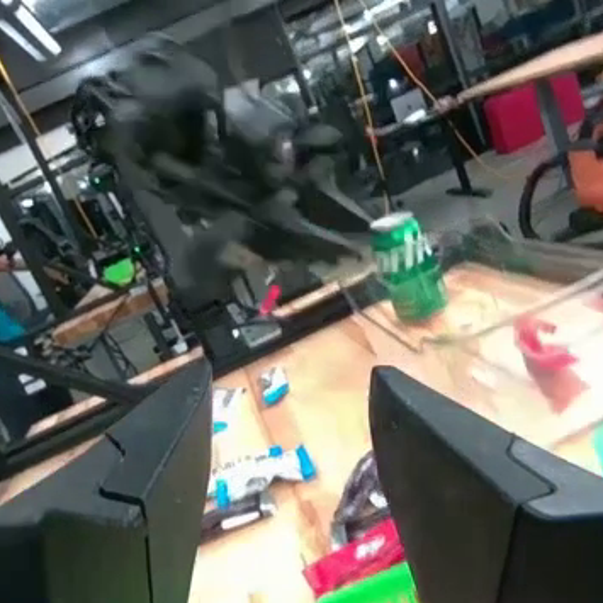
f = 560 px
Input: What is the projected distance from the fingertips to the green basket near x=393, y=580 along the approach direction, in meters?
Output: 0.101 meters
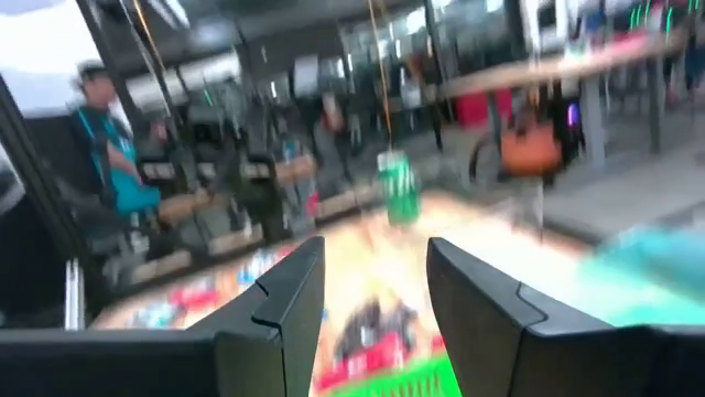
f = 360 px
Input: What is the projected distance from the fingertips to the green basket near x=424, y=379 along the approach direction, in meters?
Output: 0.105 meters
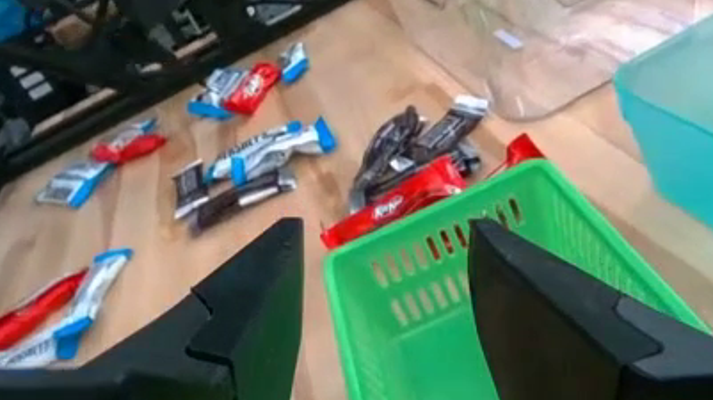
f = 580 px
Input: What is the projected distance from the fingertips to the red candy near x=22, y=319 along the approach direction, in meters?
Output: 0.262 meters
